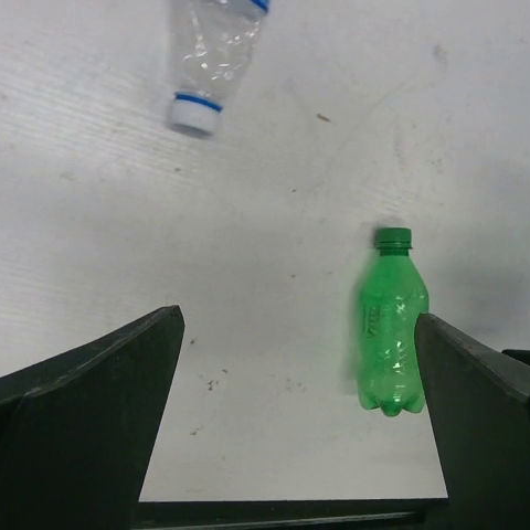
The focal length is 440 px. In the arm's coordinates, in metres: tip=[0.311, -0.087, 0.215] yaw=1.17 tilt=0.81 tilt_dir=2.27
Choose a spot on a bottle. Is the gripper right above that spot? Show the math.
Bottle: at (393, 298)
Going straight down, the gripper lands at: (193, 246)
Error right in the image ≈ 0.153 m
Error up in the image ≈ -0.046 m
Image right, in the arm's axes = (cos(yaw), sin(yaw)) = (cos(1.17), sin(1.17)) = (0.390, 0.921)
Image up, in the arm's axes = (-sin(yaw), cos(yaw)) = (-0.921, 0.390)
Move = error right × image right + error up × image up = 0.153 × (0.390, 0.921) + (-0.046) × (-0.921, 0.390) = (0.102, 0.123) m
Goal = tip + move = (0.311, -0.087) + (0.102, 0.123) = (0.413, 0.036) m
Distance to move = √(0.102² + 0.123²) = 0.160 m
Lined up (within 0.02 m)? 0.160 ≥ 0.02, so no
